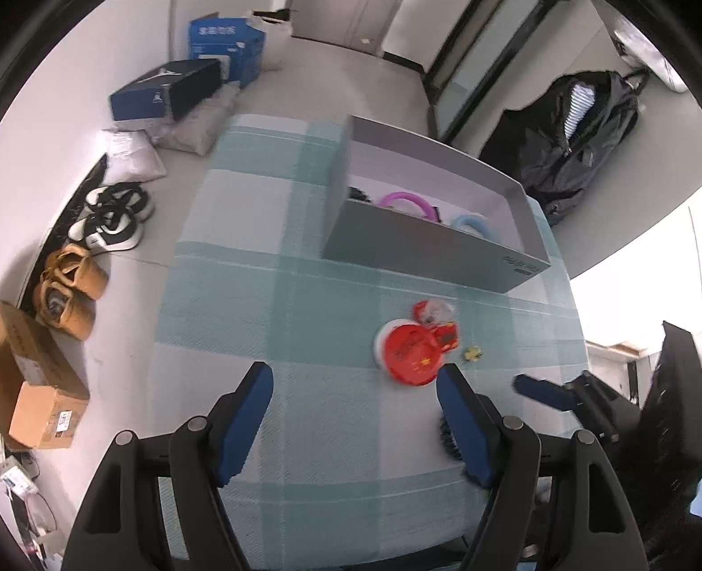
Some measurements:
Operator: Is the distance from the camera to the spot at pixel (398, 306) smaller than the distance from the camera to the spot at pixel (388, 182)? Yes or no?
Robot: yes
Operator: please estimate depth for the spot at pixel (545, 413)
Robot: about 19.9 centimeters
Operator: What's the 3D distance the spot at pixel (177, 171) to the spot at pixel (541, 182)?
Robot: about 94.3 centimeters
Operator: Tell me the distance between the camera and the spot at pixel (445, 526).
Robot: about 13.3 centimeters
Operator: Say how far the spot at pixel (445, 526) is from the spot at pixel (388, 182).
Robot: about 29.2 centimeters
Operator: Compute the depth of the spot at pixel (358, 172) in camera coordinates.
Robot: about 23.4 centimeters
